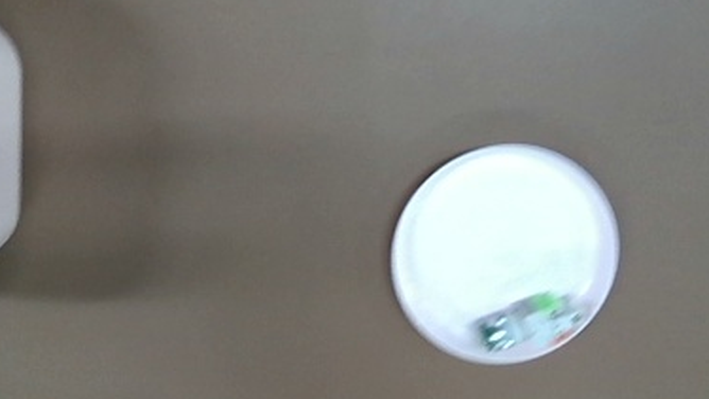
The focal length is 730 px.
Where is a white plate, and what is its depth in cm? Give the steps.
Location: (511, 224)
Edges: (392, 254), (617, 254)
Apparent span = 617 - 392 = 225 px
Actual span: about 18.8 cm
Depth = focal length * actual span / apparent span = 730 * 18.8 / 225 = 61.0 cm
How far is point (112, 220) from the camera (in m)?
0.610
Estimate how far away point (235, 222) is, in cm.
61.1
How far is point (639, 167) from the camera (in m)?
0.608
